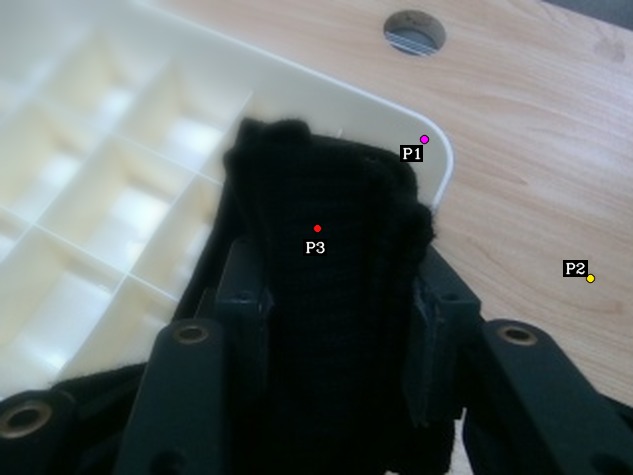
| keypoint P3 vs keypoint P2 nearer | keypoint P3 |
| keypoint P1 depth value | 22.1 centimeters |
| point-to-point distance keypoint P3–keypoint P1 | 16.0 centimeters |
